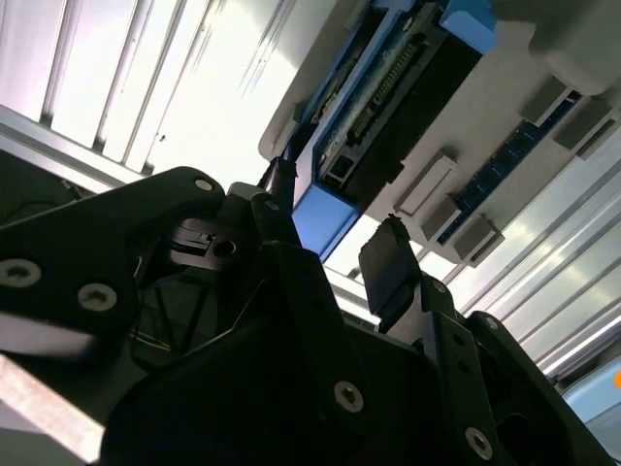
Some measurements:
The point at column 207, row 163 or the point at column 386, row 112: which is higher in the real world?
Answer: the point at column 386, row 112
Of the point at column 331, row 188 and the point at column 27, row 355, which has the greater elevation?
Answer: the point at column 27, row 355
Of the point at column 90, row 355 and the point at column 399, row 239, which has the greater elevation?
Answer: the point at column 90, row 355
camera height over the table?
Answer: 28.6 centimeters
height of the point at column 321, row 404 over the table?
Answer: 24.9 centimeters
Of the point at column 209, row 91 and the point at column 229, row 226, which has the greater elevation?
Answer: the point at column 229, row 226
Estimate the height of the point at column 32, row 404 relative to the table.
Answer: 25.0 centimeters
